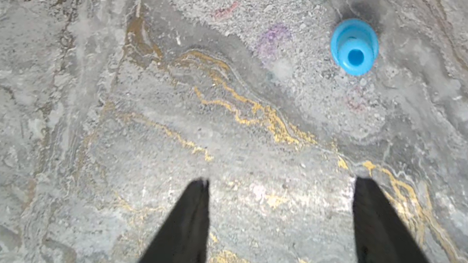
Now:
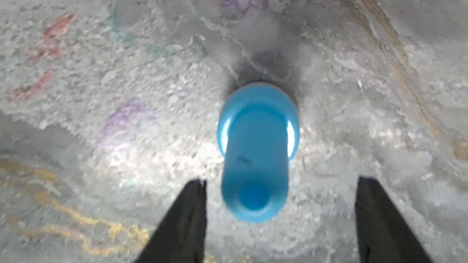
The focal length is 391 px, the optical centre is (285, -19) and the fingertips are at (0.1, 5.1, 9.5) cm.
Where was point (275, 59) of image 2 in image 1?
[365, 8]
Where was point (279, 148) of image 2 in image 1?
[364, 64]
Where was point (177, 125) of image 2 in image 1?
[302, 43]
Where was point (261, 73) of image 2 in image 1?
[356, 15]
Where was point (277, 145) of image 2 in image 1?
[363, 62]
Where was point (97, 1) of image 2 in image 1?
out of view
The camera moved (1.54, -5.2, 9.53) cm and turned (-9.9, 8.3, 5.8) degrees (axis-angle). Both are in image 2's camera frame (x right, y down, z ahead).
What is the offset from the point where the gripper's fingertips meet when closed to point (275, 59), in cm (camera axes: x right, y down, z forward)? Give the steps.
Same point in image 1: (365, 8)
Lens distortion: small
With the camera's turn undone = (365, 8) rotated by (9.9, -8.3, -5.8) degrees = (306, -65)
Disparity in y = -65 - 59 = -124 px
Pixels from centre = -65 - (-19) = -46 px
Depth = (focal length * move down - pixels from centre * move ahead) / disparity = (391 * (-5.2) - (-46) * 9.53) / (-124) = (-2033.2 - (-438.38)) / (-124) = -1594.82 / (-124) = 12.9 cm
Right of the camera ~ -0.3 cm
Down from the camera ~ 2.4 cm
Offset = (right, down, depth) - fingertips = (-0.3, 2.4, 12.9) - (0.1, 5.1, 9.5) = (-0.4, -2.7, 3.4) cm
If I closed now, would that point be between the fingertips? no
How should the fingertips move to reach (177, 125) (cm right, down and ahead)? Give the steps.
Same point in image 1: (302, 43)
Lens distortion: small
With the camera's turn undone = (302, 43) rotated by (9.9, -8.3, -5.8) degrees = (248, -24)
Disparity in y = -24 - 125 = -149 px
Pixels from centre = -24 - (-19) = -5 px
Depth = (focal length * move down - pixels from centre * move ahead) / disparity = (391 * (-5.2) - (-5) * 9.53) / (-149) = (-2033.2 - (-47.65)) / (-149) = -1985.55 / (-149) = 13.3 cm
Right of the camera ~ -3.7 cm
Down from the camera ~ 4.6 cm
Offset = (right, down, depth) - fingertips = (-3.7, 4.6, 13.3) - (0.1, 5.1, 9.5) = (-3.8, -0.5, 3.8) cm
If I closed now, would that point be between the fingertips? no
